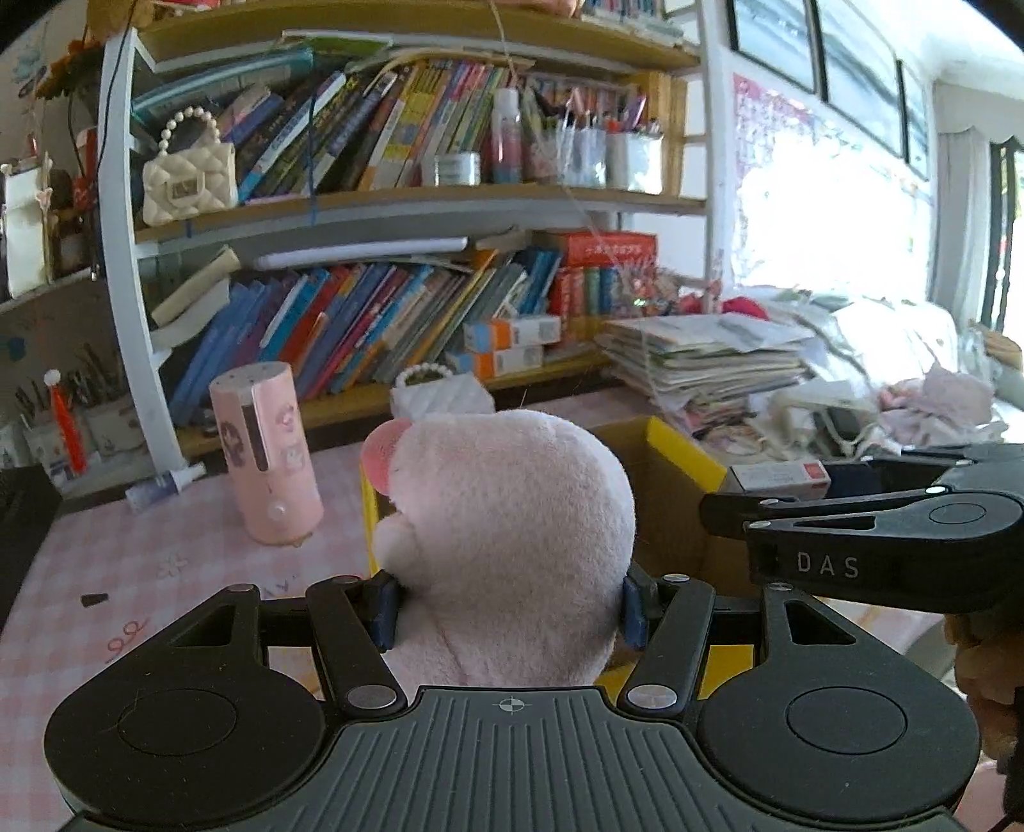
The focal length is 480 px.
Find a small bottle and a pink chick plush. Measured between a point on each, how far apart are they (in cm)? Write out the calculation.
Small bottle: pixel (506, 125), depth ≈ 60.4 cm
Pink chick plush: pixel (506, 541), depth ≈ 10.9 cm
Difference across the image ≈ 49.6 cm
Depth difference = 60.4 - 10.9 = 49.5 cm
Straight-line distance = sqrt(difference across the image^2 + depth difference^2) = sqrt(49.6^2 + 49.5^2) = 70.1 cm
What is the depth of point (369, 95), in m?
0.518
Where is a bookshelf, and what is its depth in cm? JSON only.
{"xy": [368, 400], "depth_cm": 66.7}
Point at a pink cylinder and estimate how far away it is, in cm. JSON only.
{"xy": [254, 397], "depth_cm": 36.4}
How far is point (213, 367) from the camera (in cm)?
57.9
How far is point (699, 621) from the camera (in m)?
0.080
